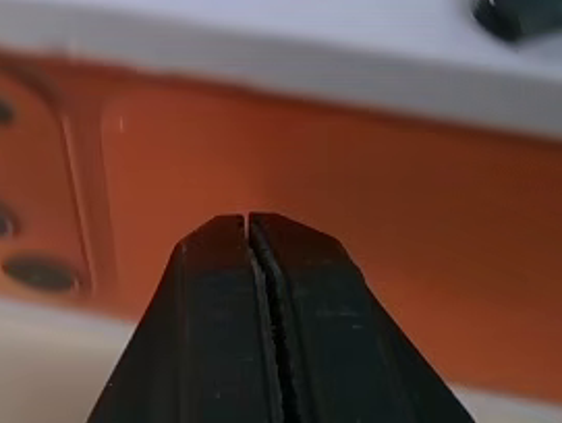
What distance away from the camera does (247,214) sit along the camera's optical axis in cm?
10.4

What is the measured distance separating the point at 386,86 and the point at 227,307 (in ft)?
0.108

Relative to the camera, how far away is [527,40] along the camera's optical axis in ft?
0.296

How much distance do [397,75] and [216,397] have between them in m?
0.043

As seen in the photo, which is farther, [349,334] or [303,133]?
[303,133]

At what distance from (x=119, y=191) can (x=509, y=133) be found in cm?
5.2

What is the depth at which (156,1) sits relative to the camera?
0.286 feet

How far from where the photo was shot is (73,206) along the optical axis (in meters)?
0.120

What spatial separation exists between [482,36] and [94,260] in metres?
0.072

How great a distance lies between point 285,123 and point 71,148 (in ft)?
0.100

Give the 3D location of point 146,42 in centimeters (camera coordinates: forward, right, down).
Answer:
(9.0, -1.5, -1.9)

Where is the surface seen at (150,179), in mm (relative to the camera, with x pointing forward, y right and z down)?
(111, -18, -4)

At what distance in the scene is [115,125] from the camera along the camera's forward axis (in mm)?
103

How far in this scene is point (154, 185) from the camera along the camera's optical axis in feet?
0.368

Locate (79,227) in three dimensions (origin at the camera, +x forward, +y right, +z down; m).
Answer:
(0.124, -0.031, 0.002)

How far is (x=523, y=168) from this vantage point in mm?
101

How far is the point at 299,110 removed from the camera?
0.316ft

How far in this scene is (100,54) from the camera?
0.304ft
